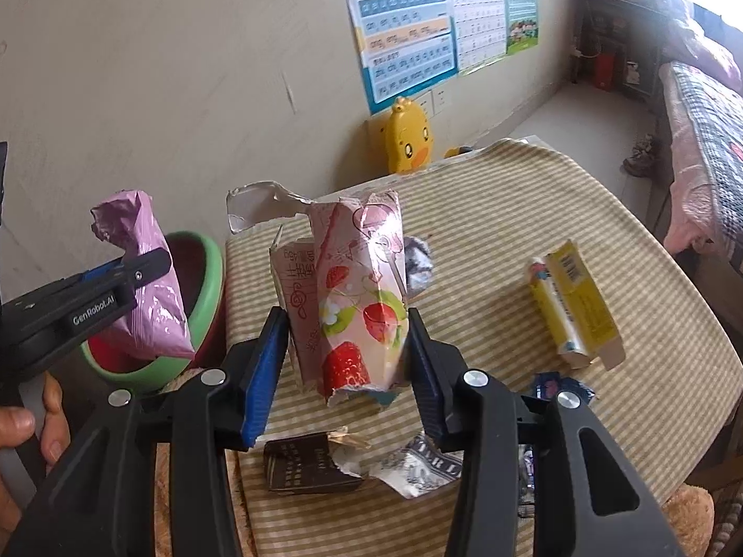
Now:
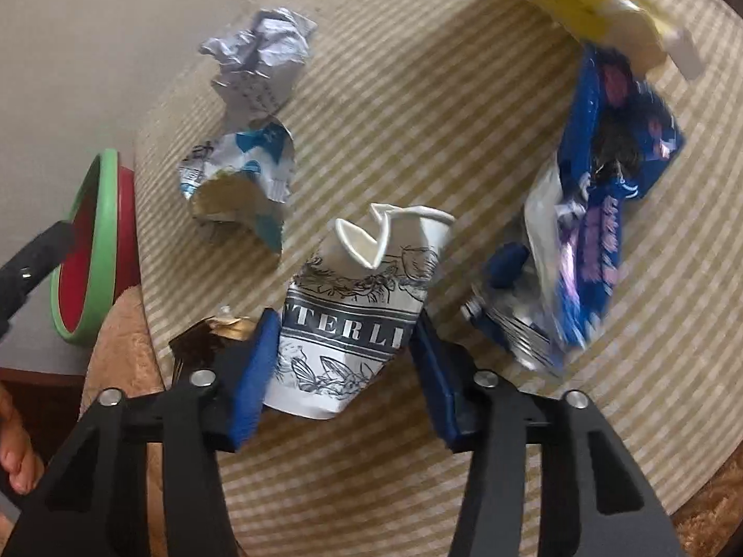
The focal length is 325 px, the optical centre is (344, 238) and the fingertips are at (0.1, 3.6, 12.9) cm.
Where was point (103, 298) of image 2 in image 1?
[175, 366]
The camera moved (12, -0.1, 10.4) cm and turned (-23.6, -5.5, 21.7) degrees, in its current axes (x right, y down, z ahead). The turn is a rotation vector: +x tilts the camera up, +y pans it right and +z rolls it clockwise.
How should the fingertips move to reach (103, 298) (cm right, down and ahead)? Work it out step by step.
Same point in image 1: (175, 366)
Lens distortion: too large to triangulate
Depth by eye: about 24.2 cm
Right of the camera: about -23.0 cm
Down from the camera: about 5.7 cm
Offset = (right, down, depth) - fingertips = (-23.0, 5.7, 24.2) - (0.1, 3.6, 12.9) = (-23.1, 2.1, 11.3) cm
Between the fingers? no
